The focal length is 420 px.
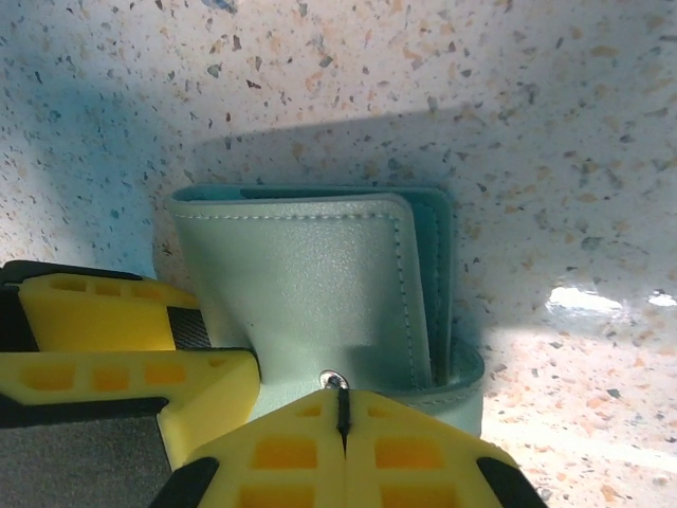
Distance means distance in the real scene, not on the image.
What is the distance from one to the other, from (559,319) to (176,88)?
115mm

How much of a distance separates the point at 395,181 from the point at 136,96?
8.1 centimetres

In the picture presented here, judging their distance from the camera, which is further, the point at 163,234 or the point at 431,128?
the point at 163,234

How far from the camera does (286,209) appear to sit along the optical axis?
89 millimetres

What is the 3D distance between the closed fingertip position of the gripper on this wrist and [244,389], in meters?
0.036

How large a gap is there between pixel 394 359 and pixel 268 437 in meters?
0.037

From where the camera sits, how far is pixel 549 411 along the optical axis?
0.355ft

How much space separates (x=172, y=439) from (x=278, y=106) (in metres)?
0.081

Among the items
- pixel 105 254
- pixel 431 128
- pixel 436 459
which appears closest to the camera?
pixel 436 459

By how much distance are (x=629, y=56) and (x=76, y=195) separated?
168 mm

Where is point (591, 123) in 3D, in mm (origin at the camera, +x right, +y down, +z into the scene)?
(48, -26, 78)

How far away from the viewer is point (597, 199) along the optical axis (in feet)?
0.272

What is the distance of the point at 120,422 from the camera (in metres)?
0.082

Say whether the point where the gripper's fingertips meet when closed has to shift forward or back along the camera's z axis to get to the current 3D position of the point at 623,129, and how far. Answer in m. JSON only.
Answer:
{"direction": "back", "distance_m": 0.017}

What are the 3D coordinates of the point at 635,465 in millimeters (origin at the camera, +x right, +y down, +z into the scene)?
(75, 53, 105)

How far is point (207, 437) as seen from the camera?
10.0 cm

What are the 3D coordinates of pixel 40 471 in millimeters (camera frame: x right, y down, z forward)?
(-56, 40, 77)

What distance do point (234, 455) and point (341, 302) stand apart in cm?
4.1

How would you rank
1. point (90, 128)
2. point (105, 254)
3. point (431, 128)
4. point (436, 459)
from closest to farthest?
point (436, 459), point (431, 128), point (90, 128), point (105, 254)

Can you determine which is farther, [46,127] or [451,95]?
[46,127]

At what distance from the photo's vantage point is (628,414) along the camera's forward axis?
0.327 ft

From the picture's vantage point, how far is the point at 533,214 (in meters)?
0.089

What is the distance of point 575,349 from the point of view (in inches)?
3.87

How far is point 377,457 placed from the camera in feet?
0.228

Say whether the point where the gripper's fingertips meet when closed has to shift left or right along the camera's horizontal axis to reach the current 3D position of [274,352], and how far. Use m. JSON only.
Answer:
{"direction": "left", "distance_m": 0.020}

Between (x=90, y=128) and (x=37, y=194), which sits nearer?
(x=90, y=128)

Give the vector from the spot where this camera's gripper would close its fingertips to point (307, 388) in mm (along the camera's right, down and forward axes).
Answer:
(-11, 2, 22)
